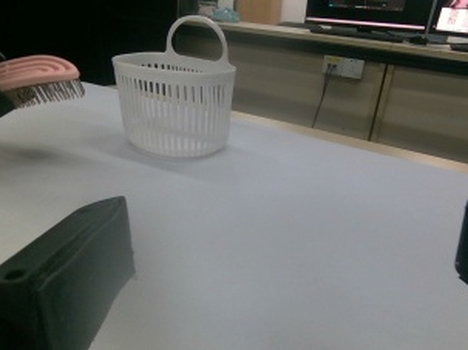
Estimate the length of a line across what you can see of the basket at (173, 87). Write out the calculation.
True size ~ 12.5 cm
Opposite edges: (119, 98), (233, 79)
Size in the image = sqrt((233 - 119)**2 + (98 - 79)**2) = 116 px
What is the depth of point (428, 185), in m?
0.359
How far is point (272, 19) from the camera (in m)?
2.089
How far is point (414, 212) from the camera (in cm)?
30.7
